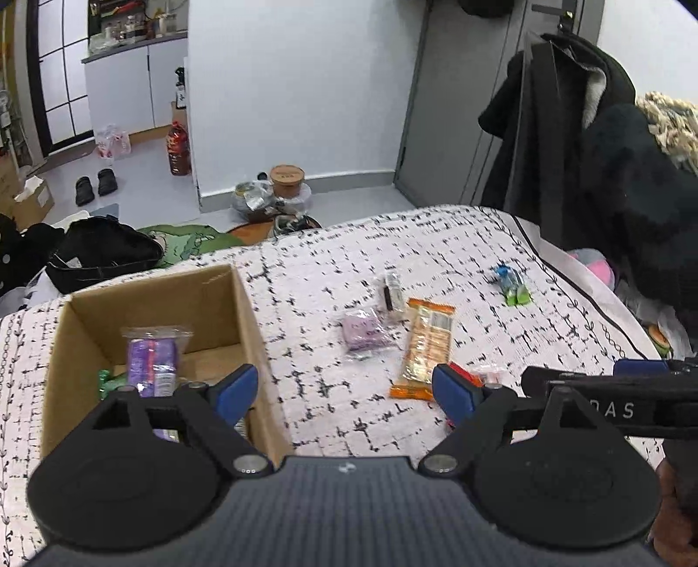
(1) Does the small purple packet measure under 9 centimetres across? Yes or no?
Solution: Yes.
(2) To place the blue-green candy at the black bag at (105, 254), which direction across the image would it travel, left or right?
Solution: left
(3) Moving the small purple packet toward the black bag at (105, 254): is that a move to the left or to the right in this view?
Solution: left
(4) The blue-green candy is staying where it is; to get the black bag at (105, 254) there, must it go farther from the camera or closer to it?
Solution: closer
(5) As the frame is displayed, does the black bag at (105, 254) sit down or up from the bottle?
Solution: down
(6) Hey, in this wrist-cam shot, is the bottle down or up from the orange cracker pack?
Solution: up
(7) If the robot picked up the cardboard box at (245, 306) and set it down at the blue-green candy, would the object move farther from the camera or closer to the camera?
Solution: farther
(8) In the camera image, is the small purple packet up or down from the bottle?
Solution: down
